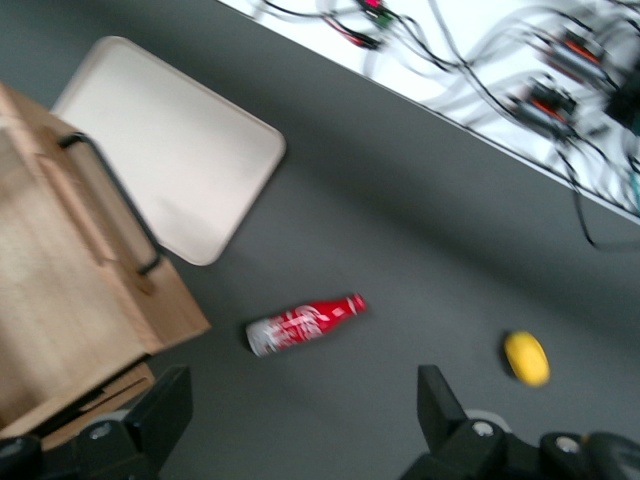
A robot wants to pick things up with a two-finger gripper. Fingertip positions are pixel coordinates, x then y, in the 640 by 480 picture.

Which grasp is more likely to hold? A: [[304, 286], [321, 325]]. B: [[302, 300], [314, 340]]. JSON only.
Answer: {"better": "B", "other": "finger_hits_object"}

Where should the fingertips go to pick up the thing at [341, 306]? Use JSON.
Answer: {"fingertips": [[299, 300], [315, 340]]}

